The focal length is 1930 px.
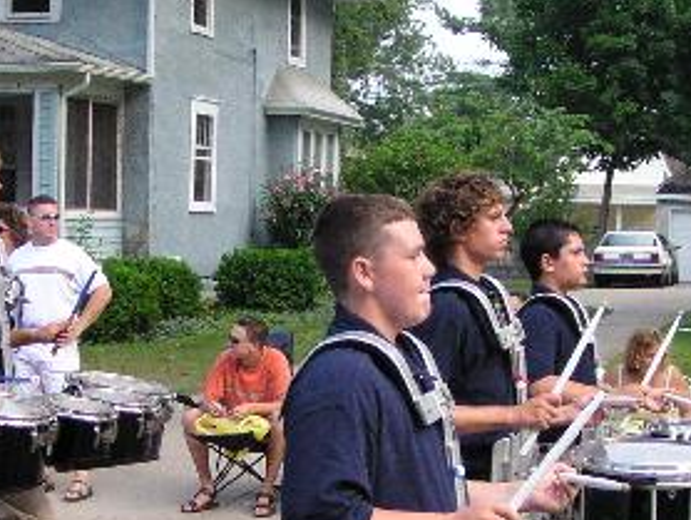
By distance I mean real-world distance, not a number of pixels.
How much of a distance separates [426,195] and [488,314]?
52 cm

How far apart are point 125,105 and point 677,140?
34662 mm

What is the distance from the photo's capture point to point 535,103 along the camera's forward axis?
2318 inches

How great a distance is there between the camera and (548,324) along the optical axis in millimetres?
6360

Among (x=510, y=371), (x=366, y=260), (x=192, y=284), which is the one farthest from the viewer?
(x=192, y=284)

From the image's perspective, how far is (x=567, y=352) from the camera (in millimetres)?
6354

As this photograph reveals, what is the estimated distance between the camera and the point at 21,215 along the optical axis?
42.5 feet

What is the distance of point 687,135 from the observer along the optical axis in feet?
204

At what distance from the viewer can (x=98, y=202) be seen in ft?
101

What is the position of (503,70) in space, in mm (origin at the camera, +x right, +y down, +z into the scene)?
(5119, -6128, 63674)

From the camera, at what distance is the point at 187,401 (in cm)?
1087

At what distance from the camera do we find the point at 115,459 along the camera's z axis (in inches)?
309

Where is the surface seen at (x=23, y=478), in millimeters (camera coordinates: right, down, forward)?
(-1251, 849, 7420)

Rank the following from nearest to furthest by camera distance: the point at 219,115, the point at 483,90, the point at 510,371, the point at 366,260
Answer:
the point at 366,260 < the point at 510,371 < the point at 219,115 < the point at 483,90

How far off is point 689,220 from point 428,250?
2133 inches

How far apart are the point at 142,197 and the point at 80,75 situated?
9.80 ft

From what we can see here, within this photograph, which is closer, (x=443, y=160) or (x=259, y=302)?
(x=259, y=302)

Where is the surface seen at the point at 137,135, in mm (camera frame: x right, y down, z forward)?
(-3336, -1995, 31052)

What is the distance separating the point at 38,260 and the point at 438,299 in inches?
283

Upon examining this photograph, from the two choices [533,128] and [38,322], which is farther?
[533,128]

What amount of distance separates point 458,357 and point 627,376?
18.7ft

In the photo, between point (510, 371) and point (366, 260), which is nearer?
point (366, 260)

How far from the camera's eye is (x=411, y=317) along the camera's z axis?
4.11 metres
